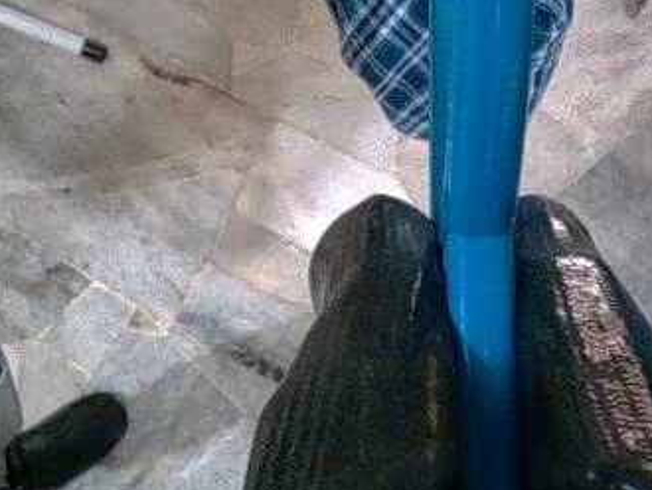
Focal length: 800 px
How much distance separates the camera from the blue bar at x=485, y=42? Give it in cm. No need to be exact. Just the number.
7
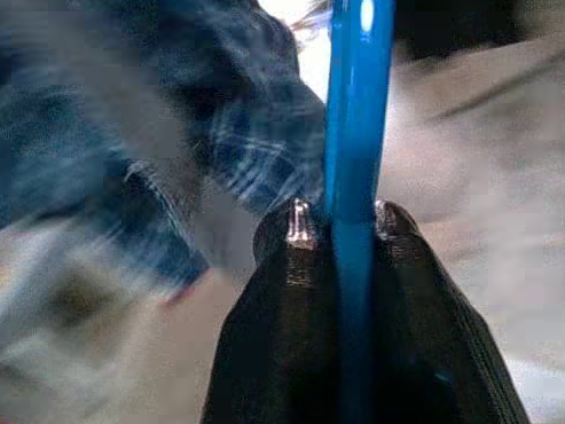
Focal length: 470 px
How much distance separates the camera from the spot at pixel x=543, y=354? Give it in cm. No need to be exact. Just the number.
78
